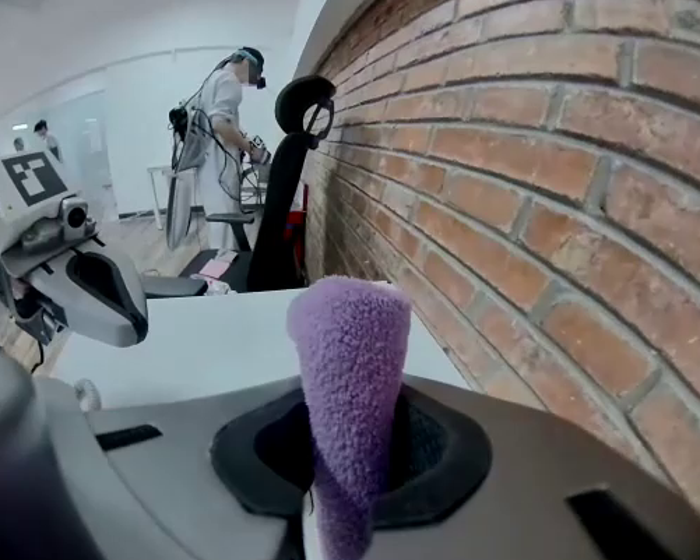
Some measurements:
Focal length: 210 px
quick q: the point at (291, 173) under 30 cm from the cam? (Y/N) N
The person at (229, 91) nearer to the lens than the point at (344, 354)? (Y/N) N
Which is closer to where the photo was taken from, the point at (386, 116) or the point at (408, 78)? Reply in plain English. Going with the point at (408, 78).
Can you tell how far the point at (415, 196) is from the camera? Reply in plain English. The depth is 33.4 cm.
